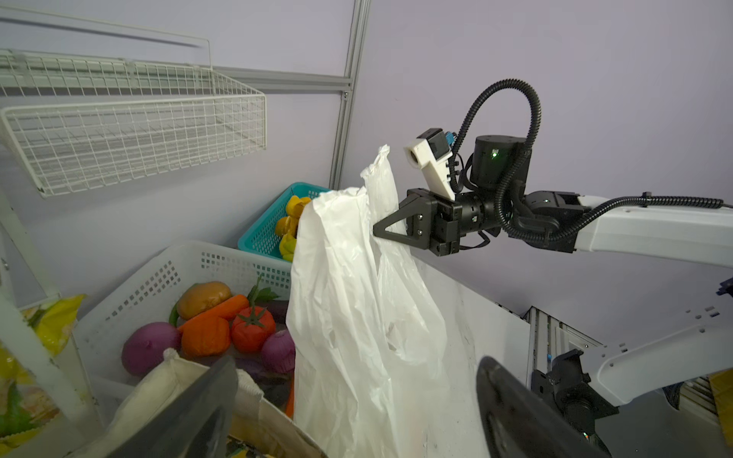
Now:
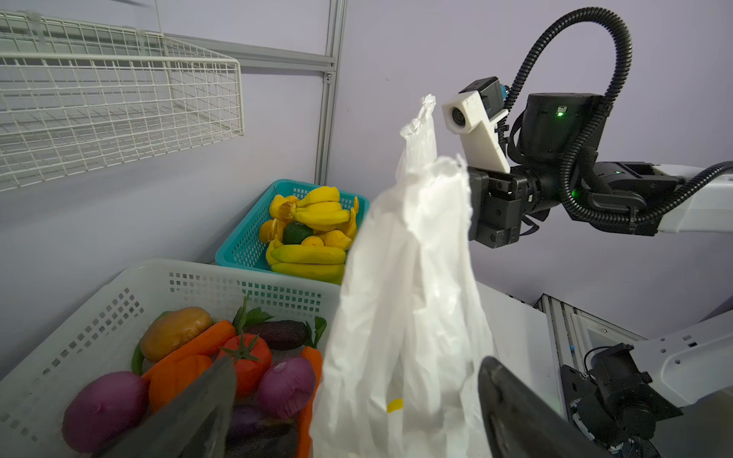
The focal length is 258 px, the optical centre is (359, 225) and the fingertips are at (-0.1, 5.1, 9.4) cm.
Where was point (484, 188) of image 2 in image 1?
[434, 210]
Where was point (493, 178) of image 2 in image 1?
[441, 203]
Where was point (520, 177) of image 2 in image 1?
[458, 204]
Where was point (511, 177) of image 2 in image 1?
[451, 203]
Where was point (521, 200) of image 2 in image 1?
[459, 221]
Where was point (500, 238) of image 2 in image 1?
[443, 249]
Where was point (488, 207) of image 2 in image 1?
[437, 225]
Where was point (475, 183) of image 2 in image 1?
[426, 206]
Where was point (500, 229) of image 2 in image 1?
[443, 242]
